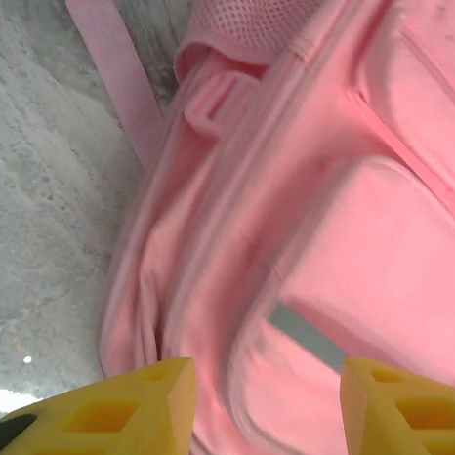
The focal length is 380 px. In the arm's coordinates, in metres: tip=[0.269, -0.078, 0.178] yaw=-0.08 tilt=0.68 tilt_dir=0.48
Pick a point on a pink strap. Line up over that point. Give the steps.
Pink strap: pixel (116, 78)
Spot straight below the gripper: (107, 266)
Error right in the image ≈ 0.009 m
Error up in the image ≈ 0.110 m
Image right, in the arm's axes = (cos(yaw), sin(yaw)) = (cos(-0.08), sin(-0.08)) = (0.997, -0.080)
Image up, in the arm's axes = (-sin(yaw), cos(yaw)) = (0.080, 0.997)
Move = error right × image right + error up × image up = 0.009 × (0.997, -0.080) + 0.110 × (0.080, 0.997) = (0.018, 0.109) m
New position = tip + move = (0.269, -0.078) + (0.018, 0.109) = (0.287, 0.031) m
Distance to move = √(0.018² + 0.109²) = 0.110 m
Lined up before moving (within 0.02 m)? 0.110 ≥ 0.02, so no
